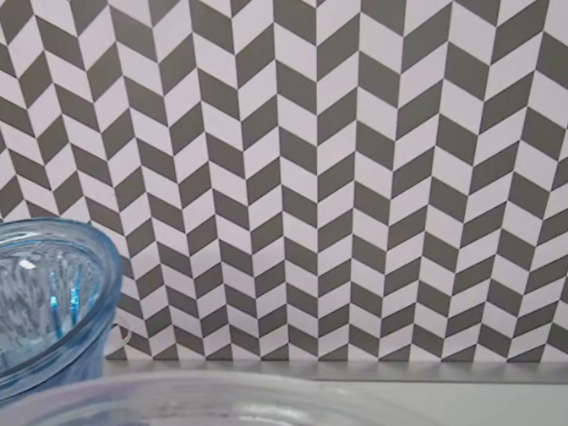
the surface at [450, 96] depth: 409 mm.
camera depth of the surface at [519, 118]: 418 mm.
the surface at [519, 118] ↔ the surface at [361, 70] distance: 104 mm.
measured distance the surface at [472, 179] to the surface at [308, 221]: 111 mm.
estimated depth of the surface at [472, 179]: 436 mm.
